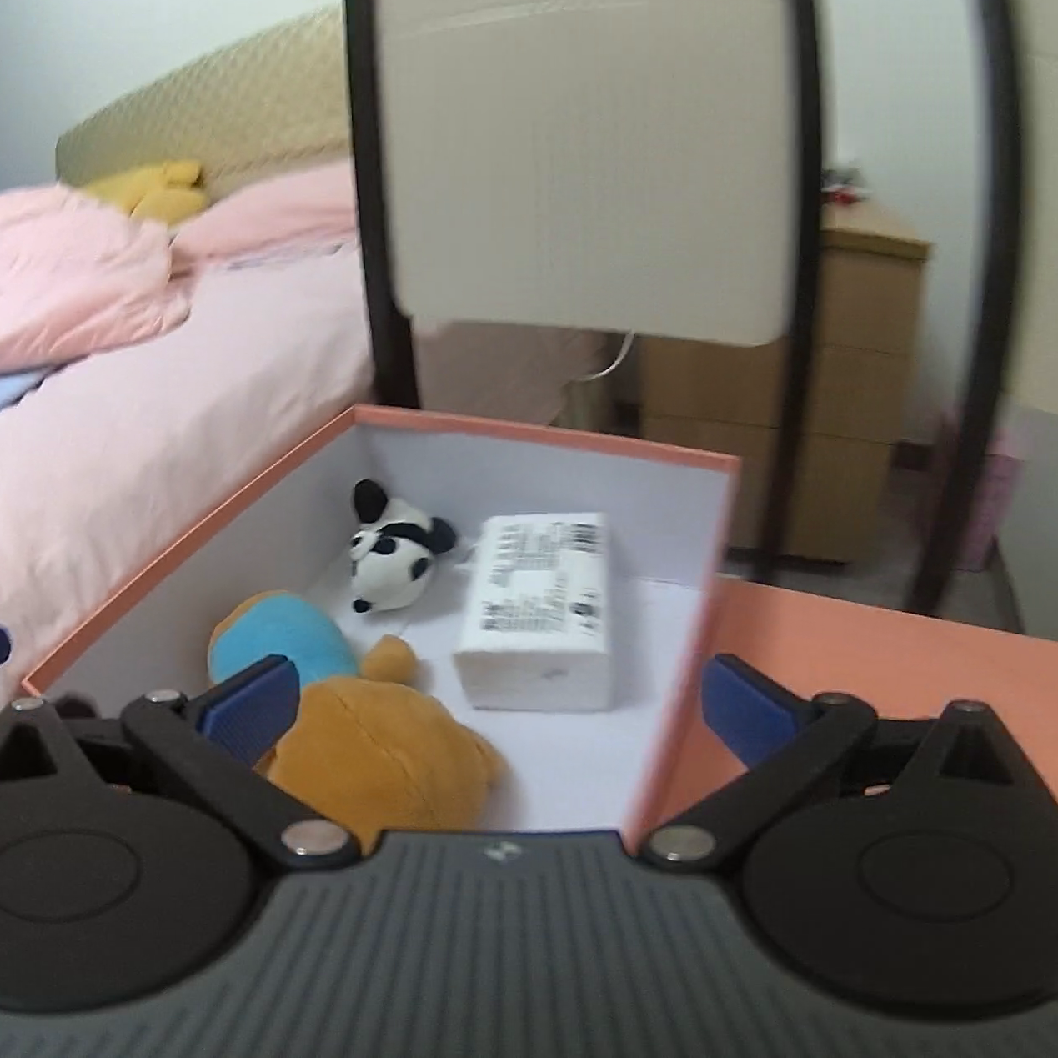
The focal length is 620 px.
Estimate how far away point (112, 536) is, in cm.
31.8
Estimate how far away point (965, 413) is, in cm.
31.0
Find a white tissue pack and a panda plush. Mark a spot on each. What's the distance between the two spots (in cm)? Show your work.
White tissue pack: pixel (539, 613), depth ≈ 34.9 cm
Panda plush: pixel (394, 550), depth ≈ 41.5 cm
Gap in the image plane ≈ 9.8 cm
Depth gap = 41.5 − 34.9 = 6.6 cm
Distance = √(gap in the image plane² + depth gap²) = √(9.8² + 6.6²) = 11.8 cm
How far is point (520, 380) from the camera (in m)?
0.741
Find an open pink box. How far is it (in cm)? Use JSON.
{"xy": [539, 433], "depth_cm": 42.1}
